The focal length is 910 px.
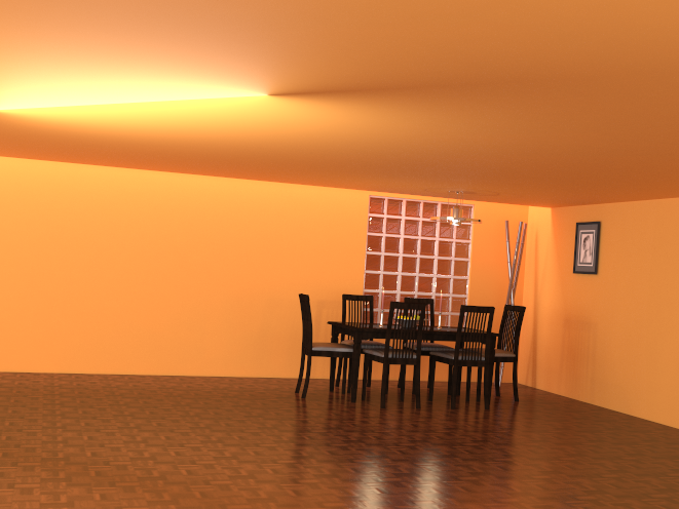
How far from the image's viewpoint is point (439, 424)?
243 inches

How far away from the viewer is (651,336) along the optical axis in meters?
6.98

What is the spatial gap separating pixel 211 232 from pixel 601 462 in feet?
13.5

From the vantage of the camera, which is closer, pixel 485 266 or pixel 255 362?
pixel 255 362

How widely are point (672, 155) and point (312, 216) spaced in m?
4.11

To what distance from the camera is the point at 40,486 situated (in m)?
3.93

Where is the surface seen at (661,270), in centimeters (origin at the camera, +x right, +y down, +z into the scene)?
(247, 12, 693)

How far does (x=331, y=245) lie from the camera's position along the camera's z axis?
8.34 m

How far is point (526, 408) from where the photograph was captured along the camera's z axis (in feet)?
23.5

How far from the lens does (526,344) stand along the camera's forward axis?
881 centimetres

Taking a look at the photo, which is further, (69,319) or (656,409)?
(69,319)

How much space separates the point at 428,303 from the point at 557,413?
161cm

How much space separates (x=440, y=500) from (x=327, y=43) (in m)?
2.22

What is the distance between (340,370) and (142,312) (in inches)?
69.6

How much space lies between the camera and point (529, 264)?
8.86 m

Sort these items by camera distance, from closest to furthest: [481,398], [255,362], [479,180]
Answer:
1. [479,180]
2. [481,398]
3. [255,362]

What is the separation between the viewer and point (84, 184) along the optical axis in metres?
7.69

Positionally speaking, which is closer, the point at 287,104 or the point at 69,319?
the point at 287,104

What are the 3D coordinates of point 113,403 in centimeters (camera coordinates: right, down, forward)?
(-154, 102, 623)

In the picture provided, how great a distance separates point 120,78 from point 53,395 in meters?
3.47

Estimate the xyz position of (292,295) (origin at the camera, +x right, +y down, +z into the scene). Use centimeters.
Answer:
(-43, 37, 823)

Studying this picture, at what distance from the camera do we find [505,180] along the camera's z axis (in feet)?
20.9

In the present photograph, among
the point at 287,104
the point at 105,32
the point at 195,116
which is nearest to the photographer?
the point at 105,32
